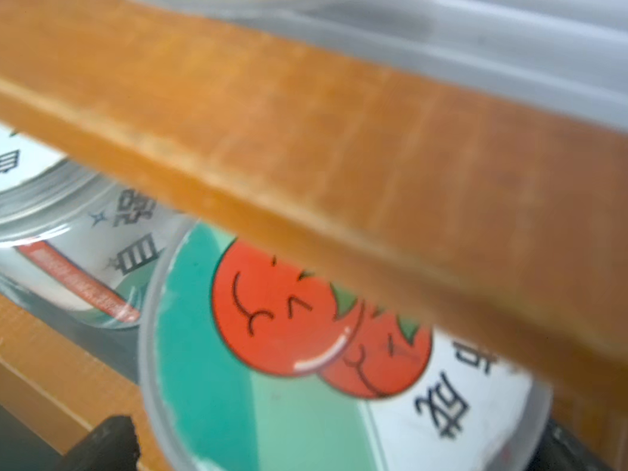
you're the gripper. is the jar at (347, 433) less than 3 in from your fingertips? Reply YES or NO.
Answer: YES
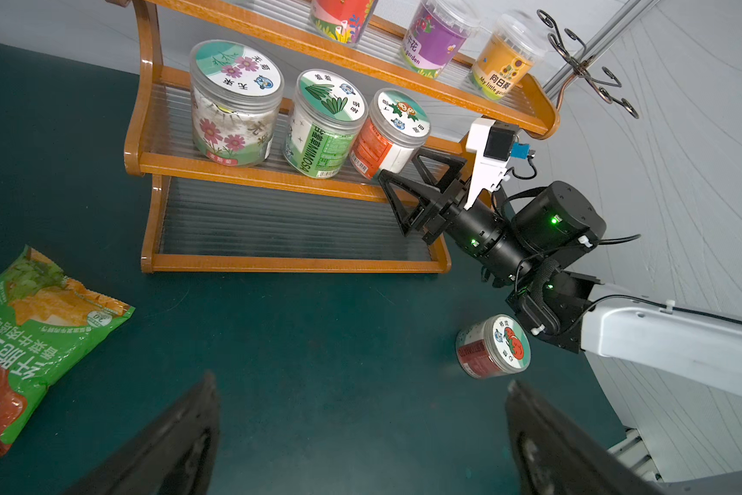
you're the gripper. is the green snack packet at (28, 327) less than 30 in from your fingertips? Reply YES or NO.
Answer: YES
